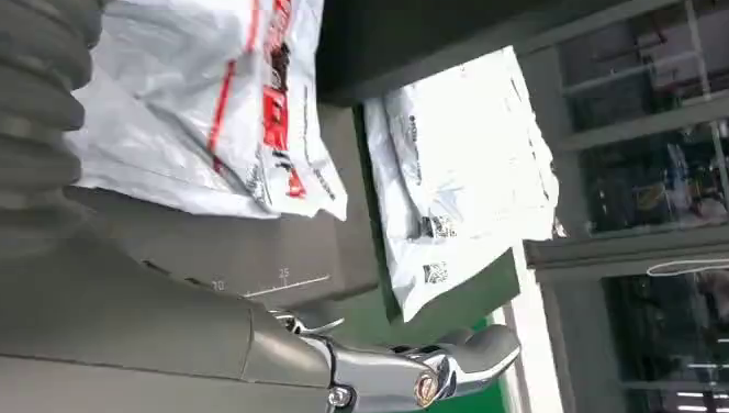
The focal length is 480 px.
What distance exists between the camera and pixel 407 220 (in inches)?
17.25

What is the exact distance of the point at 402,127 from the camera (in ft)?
1.37

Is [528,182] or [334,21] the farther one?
[528,182]

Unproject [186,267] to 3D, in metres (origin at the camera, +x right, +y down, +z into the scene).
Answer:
(-0.095, 0.033, 0.260)

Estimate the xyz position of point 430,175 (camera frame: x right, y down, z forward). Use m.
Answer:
(0.061, -0.029, 0.431)

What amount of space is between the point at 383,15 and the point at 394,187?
0.16 meters

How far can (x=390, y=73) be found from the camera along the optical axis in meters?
0.33

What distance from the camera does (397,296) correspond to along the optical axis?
44.3 cm

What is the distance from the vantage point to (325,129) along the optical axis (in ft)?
1.22

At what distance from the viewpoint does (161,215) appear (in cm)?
25.5

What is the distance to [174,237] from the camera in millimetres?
258

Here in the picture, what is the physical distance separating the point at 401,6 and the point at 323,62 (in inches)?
2.98

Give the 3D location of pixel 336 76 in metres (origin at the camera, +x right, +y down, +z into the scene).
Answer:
(-0.020, -0.096, 0.352)

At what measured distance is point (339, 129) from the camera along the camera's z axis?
1.255 ft

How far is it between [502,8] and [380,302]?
0.26 metres

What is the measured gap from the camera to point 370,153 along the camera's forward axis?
431mm

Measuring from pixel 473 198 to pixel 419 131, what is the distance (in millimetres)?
96

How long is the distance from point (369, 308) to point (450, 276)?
0.336 ft

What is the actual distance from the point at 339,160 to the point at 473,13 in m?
0.15
